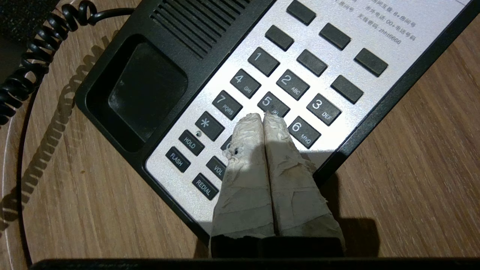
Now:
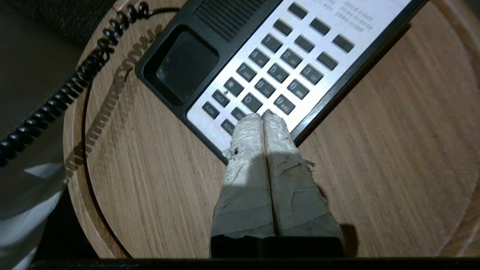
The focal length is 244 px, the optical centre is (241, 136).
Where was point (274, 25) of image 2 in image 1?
[267, 35]
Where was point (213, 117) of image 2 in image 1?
[182, 171]
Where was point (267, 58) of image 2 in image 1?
[258, 84]
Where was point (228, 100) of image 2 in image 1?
[201, 146]
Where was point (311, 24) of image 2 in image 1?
[321, 34]
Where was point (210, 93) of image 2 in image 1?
[177, 135]
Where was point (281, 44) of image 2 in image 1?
[277, 63]
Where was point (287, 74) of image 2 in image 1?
[287, 109]
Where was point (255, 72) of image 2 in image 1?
[239, 106]
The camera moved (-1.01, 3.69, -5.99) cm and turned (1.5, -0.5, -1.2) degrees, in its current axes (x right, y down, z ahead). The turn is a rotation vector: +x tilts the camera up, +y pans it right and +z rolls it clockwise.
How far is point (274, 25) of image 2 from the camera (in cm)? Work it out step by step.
Same point in image 1: (267, 35)
Lens distortion: small
Without the rotation = (267, 35) rotated by (-1.5, 0.5, 1.2) degrees = (271, 43)
Shift in y = 43 - 25 = 18 px
Pixels from centre = 43 - 136 = -93 px
Depth = (focal length × move down - pixels from centre × move ahead) / shift = (244 × 3.69 - (-93) × (-5.99)) / 18 = (900.36 - 557.07) / 18 = 343.29 / 18 = 19.1 cm
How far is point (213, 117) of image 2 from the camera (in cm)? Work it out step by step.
Same point in image 1: (182, 171)
Lens distortion: small
Without the rotation = (182, 171) rotated by (-1.5, 0.5, 1.2) degrees = (183, 176)
Shift in y = 176 - 117 = 59 px
Pixels from centre = 176 - 136 = 40 px
Depth = (focal length × move down - pixels from centre × move ahead) / shift = (244 × 3.69 - 40 × (-5.99)) / 59 = (900.36 - (-239.6)) / 59 = 1139.96 / 59 = 19.3 cm
